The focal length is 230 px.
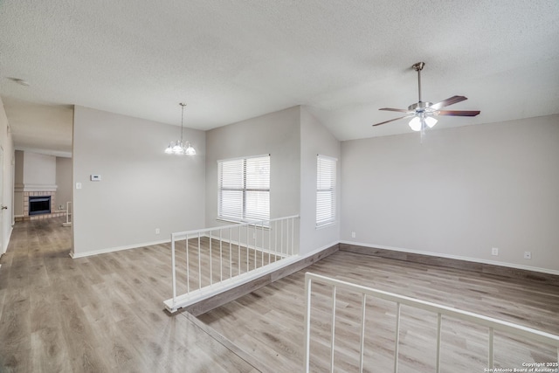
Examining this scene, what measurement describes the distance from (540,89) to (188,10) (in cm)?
429

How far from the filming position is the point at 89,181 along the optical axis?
4.21 metres

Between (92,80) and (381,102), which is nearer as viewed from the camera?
(92,80)

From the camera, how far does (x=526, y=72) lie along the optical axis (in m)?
2.74

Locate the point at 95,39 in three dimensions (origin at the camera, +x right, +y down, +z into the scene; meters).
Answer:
(-1.80, -1.44, 2.25)

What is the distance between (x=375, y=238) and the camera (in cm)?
483

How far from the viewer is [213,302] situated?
9.00 ft

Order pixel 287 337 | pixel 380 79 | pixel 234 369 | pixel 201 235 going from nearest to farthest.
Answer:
pixel 234 369, pixel 287 337, pixel 380 79, pixel 201 235

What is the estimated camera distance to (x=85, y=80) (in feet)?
10.2

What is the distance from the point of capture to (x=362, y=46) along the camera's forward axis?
2369mm

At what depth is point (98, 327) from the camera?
215 cm

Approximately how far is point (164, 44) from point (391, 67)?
8.34 feet

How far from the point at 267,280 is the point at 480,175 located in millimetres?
3916

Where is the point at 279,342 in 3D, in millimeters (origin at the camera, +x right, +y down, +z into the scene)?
(-4, 1446, 2131)

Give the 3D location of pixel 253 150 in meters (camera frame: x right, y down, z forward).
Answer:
(-0.54, -0.74, 4.79)

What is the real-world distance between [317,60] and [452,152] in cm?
311

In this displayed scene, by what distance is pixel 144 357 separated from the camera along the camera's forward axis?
1.81m

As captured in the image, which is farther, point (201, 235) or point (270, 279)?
point (201, 235)

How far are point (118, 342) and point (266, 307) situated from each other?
4.80ft

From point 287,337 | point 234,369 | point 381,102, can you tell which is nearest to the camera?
point 234,369

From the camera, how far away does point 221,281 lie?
9.66ft

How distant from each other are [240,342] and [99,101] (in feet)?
14.0

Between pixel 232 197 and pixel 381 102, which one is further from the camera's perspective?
pixel 232 197
